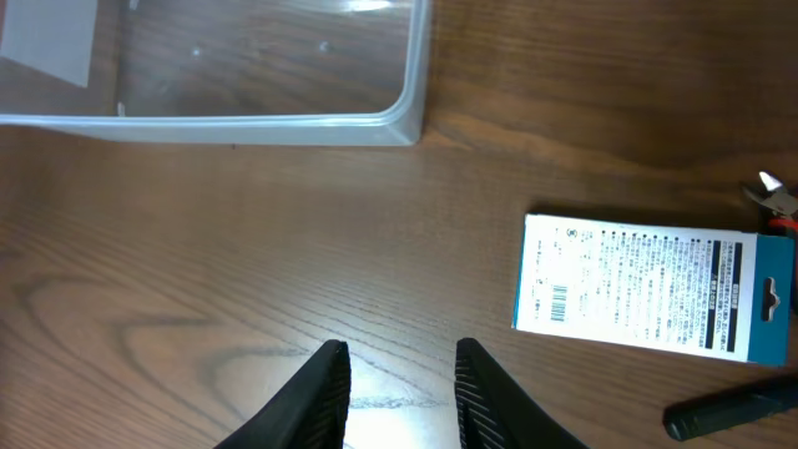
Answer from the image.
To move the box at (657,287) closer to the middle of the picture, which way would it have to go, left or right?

left

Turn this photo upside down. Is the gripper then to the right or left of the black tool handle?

right

